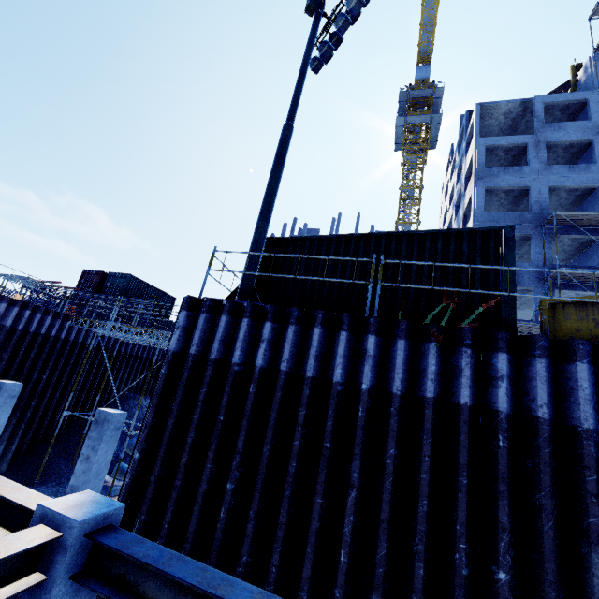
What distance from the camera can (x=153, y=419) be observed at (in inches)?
231

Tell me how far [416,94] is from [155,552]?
50996mm

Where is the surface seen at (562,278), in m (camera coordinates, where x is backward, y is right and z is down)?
(-18.70, 16.45, -1.32)

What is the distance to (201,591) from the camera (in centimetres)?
263

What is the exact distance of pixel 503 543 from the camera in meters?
3.94

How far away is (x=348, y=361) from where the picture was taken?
5340 mm

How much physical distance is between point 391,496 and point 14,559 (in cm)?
436

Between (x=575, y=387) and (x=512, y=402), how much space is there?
84 centimetres

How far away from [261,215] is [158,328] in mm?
23269

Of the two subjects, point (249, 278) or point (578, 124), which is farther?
point (578, 124)

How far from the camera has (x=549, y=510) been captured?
393 cm

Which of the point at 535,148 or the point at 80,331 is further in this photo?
the point at 535,148

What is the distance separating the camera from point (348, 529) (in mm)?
4430

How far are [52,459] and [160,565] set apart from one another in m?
17.5

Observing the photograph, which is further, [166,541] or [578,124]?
[578,124]

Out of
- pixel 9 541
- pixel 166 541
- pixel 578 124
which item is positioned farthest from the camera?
pixel 578 124

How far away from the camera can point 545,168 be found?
71.7 feet

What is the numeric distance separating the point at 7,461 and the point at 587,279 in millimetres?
32684

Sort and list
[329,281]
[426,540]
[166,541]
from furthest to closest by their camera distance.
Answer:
[329,281], [166,541], [426,540]

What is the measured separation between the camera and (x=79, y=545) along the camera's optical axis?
3039 millimetres

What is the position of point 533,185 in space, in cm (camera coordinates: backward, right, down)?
(-2164, 1687, -822)

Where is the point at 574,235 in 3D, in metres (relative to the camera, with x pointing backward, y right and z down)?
(-19.83, 18.19, -4.24)

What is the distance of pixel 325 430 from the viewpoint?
196 inches
